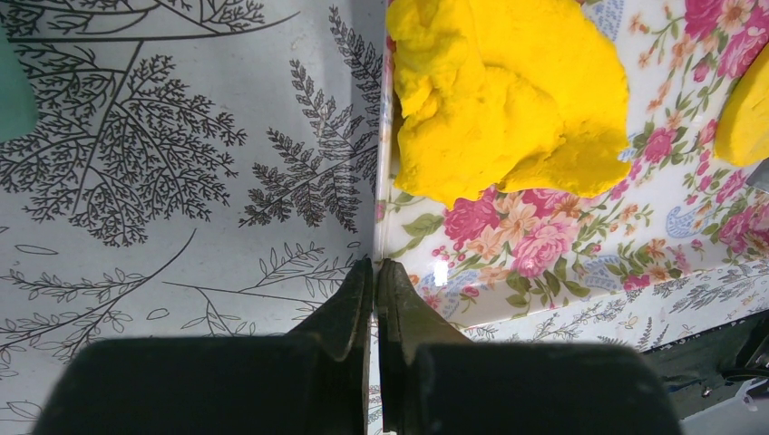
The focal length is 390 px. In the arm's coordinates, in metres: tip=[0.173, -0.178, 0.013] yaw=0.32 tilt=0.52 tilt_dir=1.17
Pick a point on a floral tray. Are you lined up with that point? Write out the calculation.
Floral tray: at (535, 249)
Where the gripper would land: (376, 263)
Error right in the picture ~ 0.077 m
Error up in the picture ~ -0.009 m (measured in the arm's xy plane; from this camera angle, the point appears above the landing spot)
Picture right, in the arm's axes = (cos(yaw), sin(yaw)) = (cos(0.32), sin(0.32)) = (0.949, 0.315)
Picture up, in the arm's axes = (-sin(yaw), cos(yaw)) = (-0.315, 0.949)
Move = error right * picture right + error up * picture up = 0.077 * (0.949, 0.315) + (-0.009) * (-0.315, 0.949) = (0.076, 0.016) m
New position = tip + move = (0.173, -0.178) + (0.076, 0.016) = (0.249, -0.162) m
Length of the move = sqrt(0.076**2 + 0.016**2) = 0.078 m
Lined up (within 0.02 m)? 0.078 >= 0.02, so no
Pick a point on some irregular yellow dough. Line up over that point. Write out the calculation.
Irregular yellow dough: at (511, 81)
Where the gripper would land: (376, 263)
Error right in the picture ~ 0.038 m
Error up in the picture ~ 0.070 m
Picture right, in the arm's axes = (cos(yaw), sin(yaw)) = (cos(0.32), sin(0.32)) = (0.949, 0.315)
Picture up, in the arm's axes = (-sin(yaw), cos(yaw)) = (-0.315, 0.949)
Move = error right * picture right + error up * picture up = 0.038 * (0.949, 0.315) + 0.070 * (-0.315, 0.949) = (0.014, 0.078) m
New position = tip + move = (0.173, -0.178) + (0.014, 0.078) = (0.187, -0.100) m
Length of the move = sqrt(0.014**2 + 0.078**2) = 0.079 m
Lined up already (within 0.02 m)? 0.079 >= 0.02, so no
